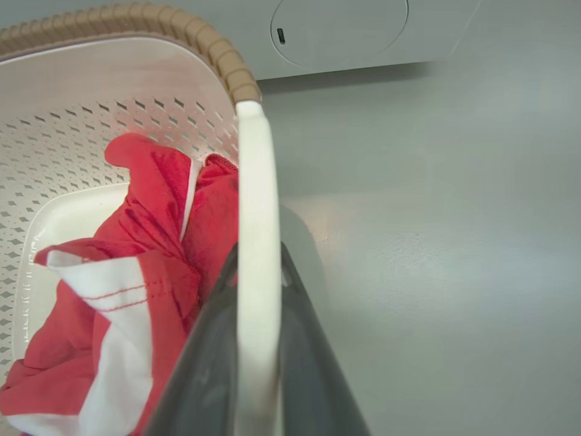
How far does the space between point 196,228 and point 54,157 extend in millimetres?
144

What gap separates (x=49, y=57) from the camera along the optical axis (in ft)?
0.517

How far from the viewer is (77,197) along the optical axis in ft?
0.816

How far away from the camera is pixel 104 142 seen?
213 millimetres

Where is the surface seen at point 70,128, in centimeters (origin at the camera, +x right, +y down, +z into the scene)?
(-15.4, -6.3, 20.3)

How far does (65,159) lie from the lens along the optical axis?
223 mm

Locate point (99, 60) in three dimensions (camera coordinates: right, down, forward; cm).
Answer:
(-10.3, -8.5, 15.9)

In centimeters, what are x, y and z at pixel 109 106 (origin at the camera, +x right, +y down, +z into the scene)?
(-11.6, -7.2, 18.9)

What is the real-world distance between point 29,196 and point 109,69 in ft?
0.496

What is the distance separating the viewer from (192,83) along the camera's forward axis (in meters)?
0.162

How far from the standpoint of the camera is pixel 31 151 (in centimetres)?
21.3

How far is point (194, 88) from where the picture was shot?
16.4 centimetres

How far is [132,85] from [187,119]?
35mm

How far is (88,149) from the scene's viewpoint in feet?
0.713

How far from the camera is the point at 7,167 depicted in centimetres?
21.5

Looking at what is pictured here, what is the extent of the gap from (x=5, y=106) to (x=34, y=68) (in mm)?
42

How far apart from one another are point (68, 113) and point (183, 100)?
8.8 centimetres
